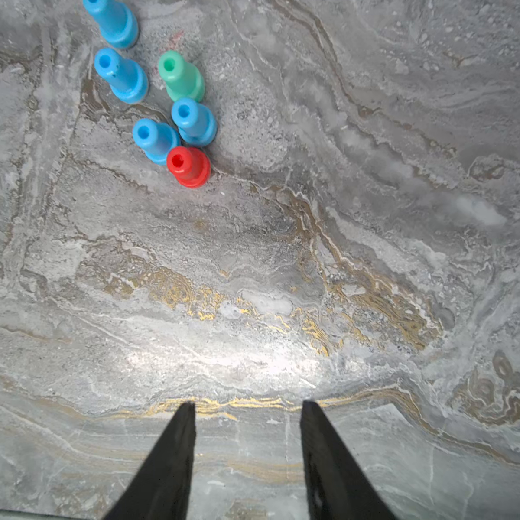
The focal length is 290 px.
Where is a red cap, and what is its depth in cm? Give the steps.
Location: (190, 165)
Opposite edges: (174, 148), (204, 183)
Apparent size = sqrt((204 - 174)**2 + (183 - 148)**2) = 46 px
Real size ~ 3.1 cm
Distance = focal length * real size / apparent size = 290 * 3.1 / 46 = 19.5 cm
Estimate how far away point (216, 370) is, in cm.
22.9
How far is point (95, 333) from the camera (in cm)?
23.9
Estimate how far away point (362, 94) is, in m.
0.200
